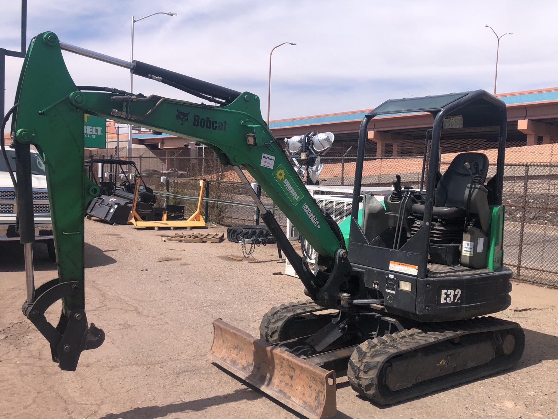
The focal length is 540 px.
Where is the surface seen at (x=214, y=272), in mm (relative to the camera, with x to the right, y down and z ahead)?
(-1211, 1182, 10134)

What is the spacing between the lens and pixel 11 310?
278 inches

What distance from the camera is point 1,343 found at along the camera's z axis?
588 cm

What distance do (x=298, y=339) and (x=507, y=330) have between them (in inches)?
91.2

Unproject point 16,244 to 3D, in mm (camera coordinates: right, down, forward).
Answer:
(-5618, 755, 11529)

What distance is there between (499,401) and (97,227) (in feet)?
42.7

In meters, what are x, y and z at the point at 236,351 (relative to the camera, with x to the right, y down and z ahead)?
(-0.42, 1.40, 5.34)

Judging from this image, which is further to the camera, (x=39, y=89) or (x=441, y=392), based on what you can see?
(x=441, y=392)

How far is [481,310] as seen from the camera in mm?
5411

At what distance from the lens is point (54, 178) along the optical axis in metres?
3.87

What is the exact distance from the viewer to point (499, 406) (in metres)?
4.83

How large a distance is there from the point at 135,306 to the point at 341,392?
12.0ft

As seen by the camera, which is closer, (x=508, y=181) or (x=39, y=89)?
(x=39, y=89)

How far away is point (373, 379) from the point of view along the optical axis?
4527mm

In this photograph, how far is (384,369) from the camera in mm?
4689

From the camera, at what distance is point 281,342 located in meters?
5.64

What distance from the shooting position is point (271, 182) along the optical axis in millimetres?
4801

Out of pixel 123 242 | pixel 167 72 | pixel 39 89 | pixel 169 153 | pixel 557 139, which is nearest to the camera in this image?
pixel 39 89

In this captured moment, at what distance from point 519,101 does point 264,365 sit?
3309 centimetres

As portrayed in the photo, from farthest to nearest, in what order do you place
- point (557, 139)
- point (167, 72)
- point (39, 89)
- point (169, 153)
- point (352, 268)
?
point (169, 153), point (557, 139), point (352, 268), point (167, 72), point (39, 89)

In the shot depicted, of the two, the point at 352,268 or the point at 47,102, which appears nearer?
the point at 47,102

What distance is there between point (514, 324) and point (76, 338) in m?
4.51

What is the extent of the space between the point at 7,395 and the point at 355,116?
131ft
